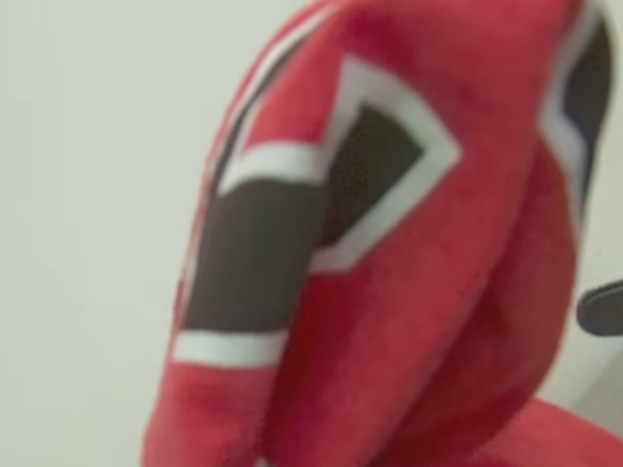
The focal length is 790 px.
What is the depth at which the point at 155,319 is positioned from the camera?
60.7cm

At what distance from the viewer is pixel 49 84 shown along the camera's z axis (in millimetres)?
611

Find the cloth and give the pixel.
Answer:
[388,276]

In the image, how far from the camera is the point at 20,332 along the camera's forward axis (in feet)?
1.769

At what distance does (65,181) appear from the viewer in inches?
23.41
